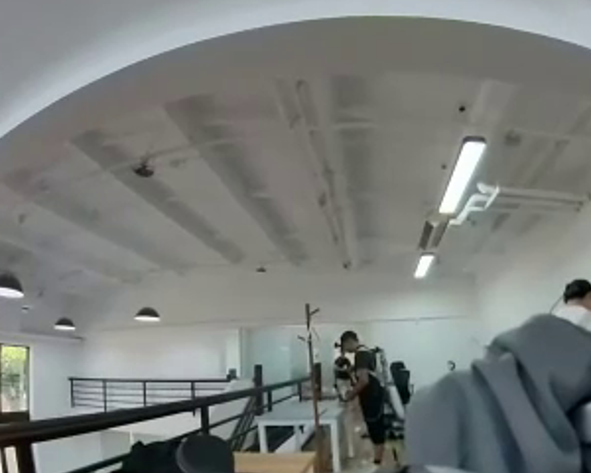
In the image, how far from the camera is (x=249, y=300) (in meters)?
7.41

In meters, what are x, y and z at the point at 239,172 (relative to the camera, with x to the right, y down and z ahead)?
(-0.779, -0.882, 4.380)

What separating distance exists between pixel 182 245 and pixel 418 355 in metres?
5.73

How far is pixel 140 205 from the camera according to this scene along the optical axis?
207.81 inches

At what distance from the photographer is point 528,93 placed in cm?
208.8

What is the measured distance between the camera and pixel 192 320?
7626mm

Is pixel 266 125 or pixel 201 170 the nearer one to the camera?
pixel 266 125

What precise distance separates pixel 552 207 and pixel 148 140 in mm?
4861

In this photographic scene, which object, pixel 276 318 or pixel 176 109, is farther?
pixel 276 318

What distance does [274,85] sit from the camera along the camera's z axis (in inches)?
104.81

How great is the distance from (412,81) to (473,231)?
9.946ft

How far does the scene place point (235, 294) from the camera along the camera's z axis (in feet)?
24.79

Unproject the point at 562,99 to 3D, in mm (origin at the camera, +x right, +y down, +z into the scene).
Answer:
(2196, -1423, 1964)

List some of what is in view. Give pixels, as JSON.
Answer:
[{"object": "garment", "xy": [528, 405]}]

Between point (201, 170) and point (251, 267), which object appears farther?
point (251, 267)

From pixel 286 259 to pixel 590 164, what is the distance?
5.83 meters

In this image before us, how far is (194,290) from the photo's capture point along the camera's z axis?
25.767ft

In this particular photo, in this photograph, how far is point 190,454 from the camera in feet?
1.72
